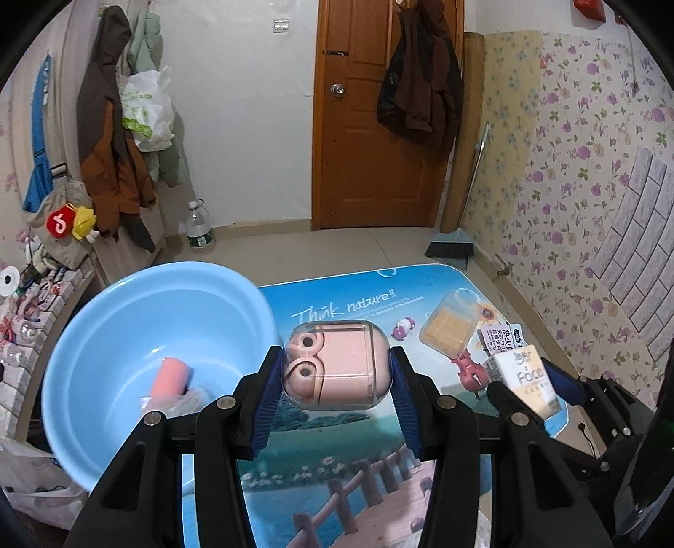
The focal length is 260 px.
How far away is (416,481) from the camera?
0.580 ft

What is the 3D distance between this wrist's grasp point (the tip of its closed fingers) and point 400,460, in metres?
0.155

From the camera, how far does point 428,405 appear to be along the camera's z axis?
76 mm

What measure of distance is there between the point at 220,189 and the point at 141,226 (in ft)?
1.799

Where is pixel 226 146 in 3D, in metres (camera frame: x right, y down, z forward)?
(-0.617, -0.789, 1.219)

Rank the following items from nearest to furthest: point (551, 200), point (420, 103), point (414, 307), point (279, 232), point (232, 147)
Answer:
1. point (414, 307)
2. point (551, 200)
3. point (420, 103)
4. point (232, 147)
5. point (279, 232)

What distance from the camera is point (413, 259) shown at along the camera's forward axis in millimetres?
1485

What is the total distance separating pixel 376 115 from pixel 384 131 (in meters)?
0.110

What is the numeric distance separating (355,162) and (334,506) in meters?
1.578

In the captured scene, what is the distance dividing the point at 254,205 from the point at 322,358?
1.576 m

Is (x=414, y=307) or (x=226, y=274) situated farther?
(x=414, y=307)

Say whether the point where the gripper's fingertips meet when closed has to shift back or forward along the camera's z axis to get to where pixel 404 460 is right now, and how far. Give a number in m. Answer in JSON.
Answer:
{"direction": "forward", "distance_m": 0.065}

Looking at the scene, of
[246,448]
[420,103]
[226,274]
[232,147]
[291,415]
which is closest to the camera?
[246,448]

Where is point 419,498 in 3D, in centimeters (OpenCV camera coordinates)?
(7.4, 18.9, 16.3)

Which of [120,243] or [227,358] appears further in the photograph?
[120,243]

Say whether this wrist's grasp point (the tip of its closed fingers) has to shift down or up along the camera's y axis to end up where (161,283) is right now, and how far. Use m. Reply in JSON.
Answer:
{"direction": "up", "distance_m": 0.037}

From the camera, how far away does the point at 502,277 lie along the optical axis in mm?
1255

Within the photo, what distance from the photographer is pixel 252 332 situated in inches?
8.56

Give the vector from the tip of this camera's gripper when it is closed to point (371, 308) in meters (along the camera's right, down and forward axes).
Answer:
(0.050, -0.002, 0.230)

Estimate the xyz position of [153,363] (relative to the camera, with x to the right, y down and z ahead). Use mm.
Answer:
(-225, 96, 252)

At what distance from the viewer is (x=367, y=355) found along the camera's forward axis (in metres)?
0.101

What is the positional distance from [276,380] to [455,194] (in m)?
1.735

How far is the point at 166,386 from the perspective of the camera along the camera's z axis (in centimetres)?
20.9

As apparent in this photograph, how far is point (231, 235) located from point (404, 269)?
140.8 cm

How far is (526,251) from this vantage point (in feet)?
3.524

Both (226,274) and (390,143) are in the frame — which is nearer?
(226,274)

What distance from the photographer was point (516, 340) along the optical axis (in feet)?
0.993
